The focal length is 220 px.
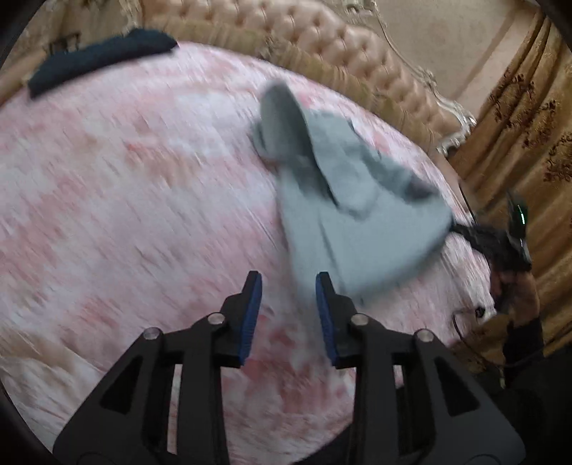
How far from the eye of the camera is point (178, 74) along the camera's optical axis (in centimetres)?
30.9

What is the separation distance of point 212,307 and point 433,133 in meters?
1.436

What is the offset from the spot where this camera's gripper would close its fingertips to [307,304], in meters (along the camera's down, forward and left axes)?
(0.037, 0.055, -0.017)

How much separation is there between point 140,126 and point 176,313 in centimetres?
22.3

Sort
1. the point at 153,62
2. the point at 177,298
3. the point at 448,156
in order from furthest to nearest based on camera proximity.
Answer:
the point at 448,156, the point at 153,62, the point at 177,298

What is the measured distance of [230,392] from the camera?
0.118 m

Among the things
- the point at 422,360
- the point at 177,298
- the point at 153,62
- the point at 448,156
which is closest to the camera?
the point at 422,360

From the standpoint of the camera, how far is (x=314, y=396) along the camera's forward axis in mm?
138

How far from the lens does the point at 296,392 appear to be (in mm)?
136

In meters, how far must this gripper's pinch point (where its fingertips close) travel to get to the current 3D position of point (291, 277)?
0.066

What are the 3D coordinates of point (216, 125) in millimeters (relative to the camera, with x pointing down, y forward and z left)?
(-135, 268, 99)

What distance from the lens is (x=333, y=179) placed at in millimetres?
282

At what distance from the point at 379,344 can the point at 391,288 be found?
0.685 ft

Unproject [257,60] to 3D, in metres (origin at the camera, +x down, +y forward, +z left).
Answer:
(-0.483, 0.519, 0.095)

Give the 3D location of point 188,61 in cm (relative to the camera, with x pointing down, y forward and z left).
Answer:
(-36.4, 35.7, 22.5)

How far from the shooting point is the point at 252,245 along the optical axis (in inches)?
7.75

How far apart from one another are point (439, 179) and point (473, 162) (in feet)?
2.594

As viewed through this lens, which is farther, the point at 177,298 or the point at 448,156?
the point at 448,156

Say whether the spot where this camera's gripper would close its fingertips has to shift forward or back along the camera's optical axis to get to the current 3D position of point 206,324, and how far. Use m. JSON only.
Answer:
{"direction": "back", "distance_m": 0.059}

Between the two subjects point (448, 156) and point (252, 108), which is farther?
point (448, 156)

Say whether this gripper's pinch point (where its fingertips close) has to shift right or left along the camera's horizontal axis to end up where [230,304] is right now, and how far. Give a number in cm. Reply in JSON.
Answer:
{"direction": "left", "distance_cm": 2.5}

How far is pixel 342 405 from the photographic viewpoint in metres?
0.139

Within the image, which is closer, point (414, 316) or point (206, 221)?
point (206, 221)

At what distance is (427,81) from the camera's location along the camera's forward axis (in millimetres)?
1059

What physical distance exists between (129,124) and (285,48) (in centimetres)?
77.2

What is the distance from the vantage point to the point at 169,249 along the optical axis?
0.159 metres

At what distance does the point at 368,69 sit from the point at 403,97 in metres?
0.284
